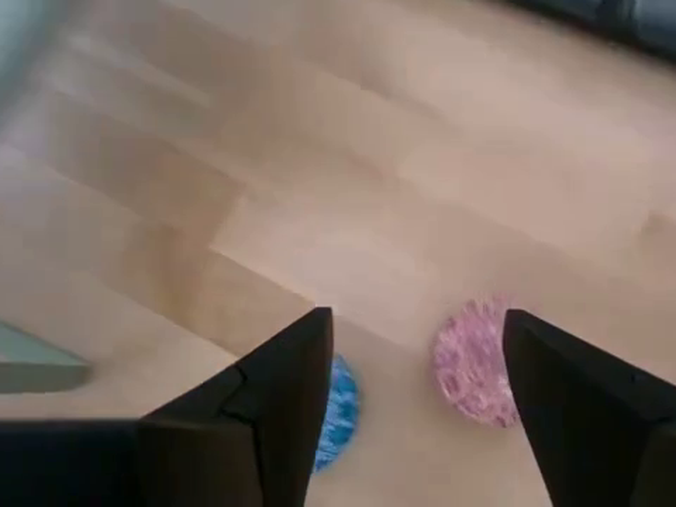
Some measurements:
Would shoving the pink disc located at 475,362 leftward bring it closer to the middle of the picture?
yes
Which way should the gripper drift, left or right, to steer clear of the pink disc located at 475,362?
left
